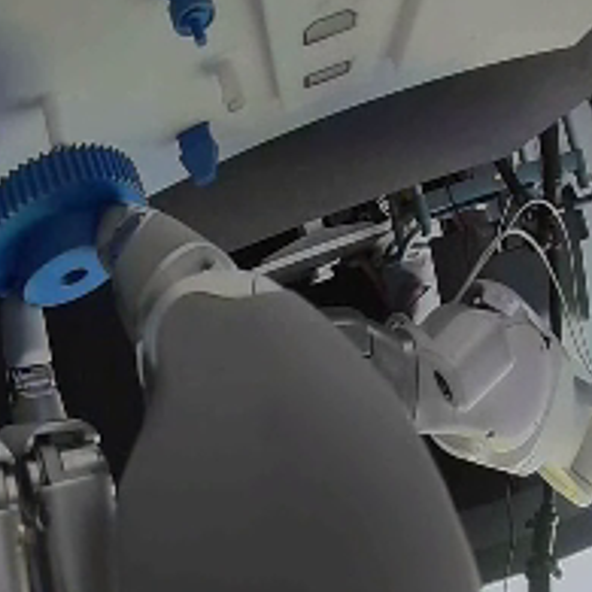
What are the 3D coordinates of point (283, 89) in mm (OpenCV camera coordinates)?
(-2, -84, 207)

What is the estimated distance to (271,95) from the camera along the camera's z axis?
0.225 m

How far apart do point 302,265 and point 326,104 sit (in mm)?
1561

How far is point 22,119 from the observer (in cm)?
13.9

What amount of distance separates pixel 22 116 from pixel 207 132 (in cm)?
10.6

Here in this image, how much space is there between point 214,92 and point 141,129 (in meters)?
0.040

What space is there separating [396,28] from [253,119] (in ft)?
0.312

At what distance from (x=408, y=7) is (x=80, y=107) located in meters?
0.148

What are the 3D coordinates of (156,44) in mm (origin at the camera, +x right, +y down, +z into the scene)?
(-47, -80, 144)

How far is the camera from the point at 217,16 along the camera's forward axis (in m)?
0.146

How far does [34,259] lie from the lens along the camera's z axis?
10.5 centimetres

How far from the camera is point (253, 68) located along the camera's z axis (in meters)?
0.193

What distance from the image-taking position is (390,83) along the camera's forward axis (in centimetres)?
25.2

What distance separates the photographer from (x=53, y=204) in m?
0.102

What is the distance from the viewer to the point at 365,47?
0.643 feet

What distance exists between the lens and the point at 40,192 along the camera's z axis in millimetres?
97

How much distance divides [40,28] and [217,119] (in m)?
0.127

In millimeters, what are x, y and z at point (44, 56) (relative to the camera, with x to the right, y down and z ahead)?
(-79, -71, 116)
